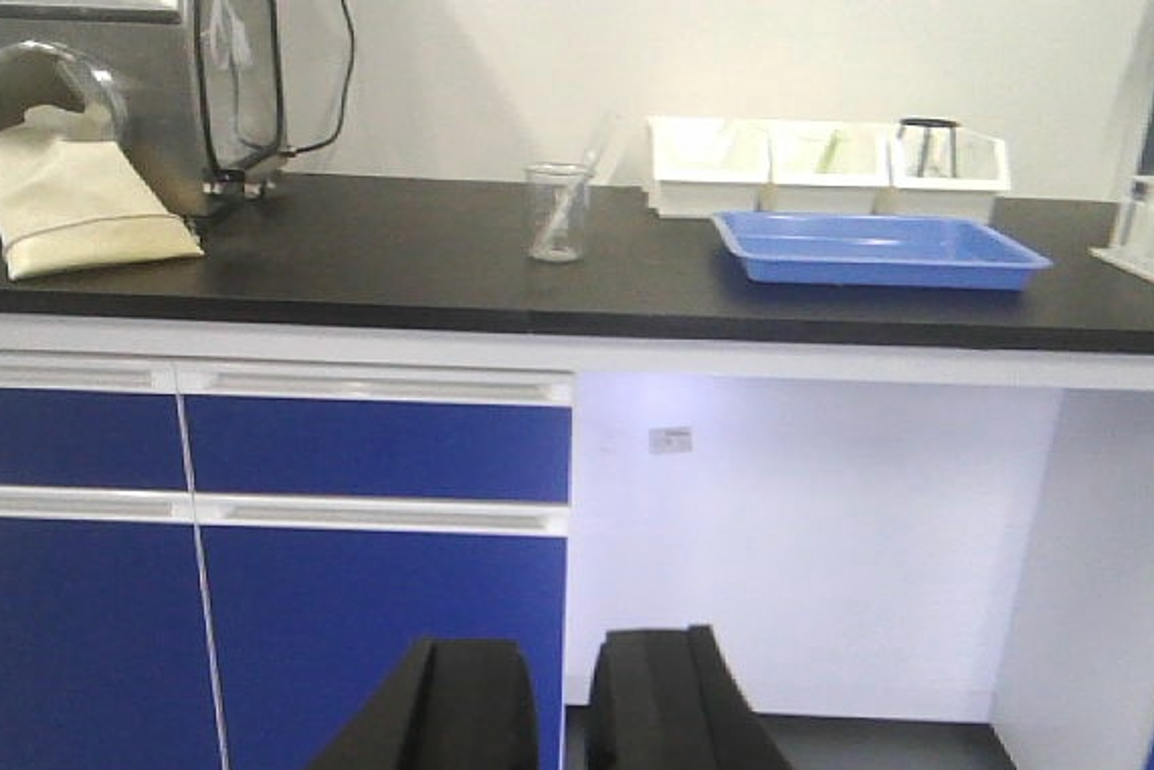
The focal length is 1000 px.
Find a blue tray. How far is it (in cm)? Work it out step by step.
Pixel: (878, 261)
Edges: (725, 245), (1040, 255)
Apparent size = √((1040 - 725)² + (255 - 245)²) = 315 px
Real size ≈ 32.4 cm
Depth = focal length · real size / apparent size = 1000 · 32.4 / 315 = 102.9 cm
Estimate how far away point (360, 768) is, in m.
0.086
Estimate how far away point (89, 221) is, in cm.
97.4
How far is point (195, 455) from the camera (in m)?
0.998
